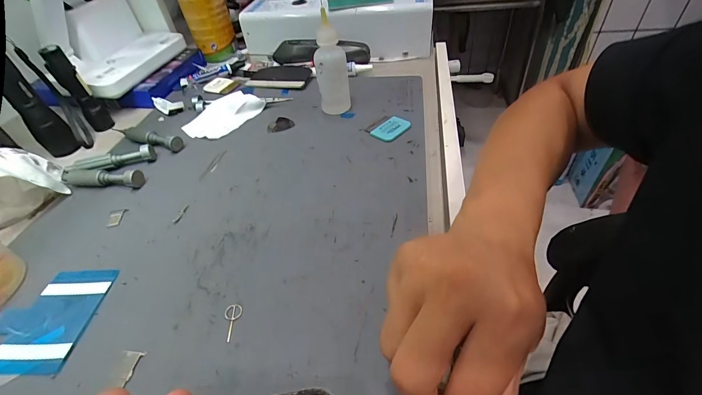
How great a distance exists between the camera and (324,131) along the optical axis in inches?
14.21

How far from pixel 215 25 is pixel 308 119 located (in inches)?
11.44

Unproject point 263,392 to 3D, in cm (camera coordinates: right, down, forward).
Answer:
(-4.8, 10.7, 18.1)

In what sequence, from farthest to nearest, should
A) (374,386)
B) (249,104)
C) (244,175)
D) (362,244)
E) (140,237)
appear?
(249,104) > (244,175) > (140,237) > (362,244) > (374,386)

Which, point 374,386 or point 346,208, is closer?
point 374,386

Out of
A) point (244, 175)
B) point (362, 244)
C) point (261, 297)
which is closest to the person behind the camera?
point (261, 297)

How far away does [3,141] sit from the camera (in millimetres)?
394

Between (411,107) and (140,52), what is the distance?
40.0cm

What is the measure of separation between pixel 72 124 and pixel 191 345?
13.64 inches

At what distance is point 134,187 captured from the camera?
0.320 m

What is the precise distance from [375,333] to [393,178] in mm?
141

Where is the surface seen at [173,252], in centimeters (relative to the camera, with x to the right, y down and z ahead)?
(-13.9, 4.3, 25.9)

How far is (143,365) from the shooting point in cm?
19.9

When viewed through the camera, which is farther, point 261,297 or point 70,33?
point 70,33

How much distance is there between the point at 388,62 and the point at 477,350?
0.437 metres

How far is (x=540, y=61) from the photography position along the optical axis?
4.778 ft

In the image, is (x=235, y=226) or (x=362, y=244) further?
(x=235, y=226)

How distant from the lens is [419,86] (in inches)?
16.37

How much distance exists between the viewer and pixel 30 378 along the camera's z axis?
0.652ft

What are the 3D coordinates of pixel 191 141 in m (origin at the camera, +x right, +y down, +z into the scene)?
(-0.182, -0.064, 0.379)

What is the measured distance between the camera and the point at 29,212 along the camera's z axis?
317 millimetres

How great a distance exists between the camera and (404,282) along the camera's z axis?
165mm

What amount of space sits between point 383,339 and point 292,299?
8.2 cm
